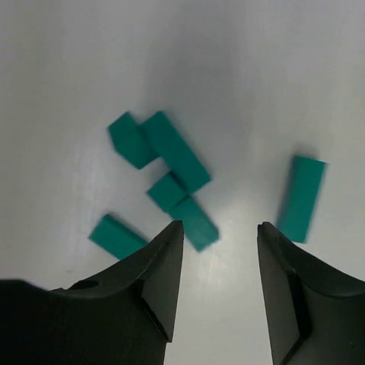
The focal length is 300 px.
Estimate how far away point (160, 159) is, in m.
0.272
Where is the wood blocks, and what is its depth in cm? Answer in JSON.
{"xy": [175, 153], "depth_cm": 26.0}
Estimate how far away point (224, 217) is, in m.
0.284
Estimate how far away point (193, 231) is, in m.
0.274
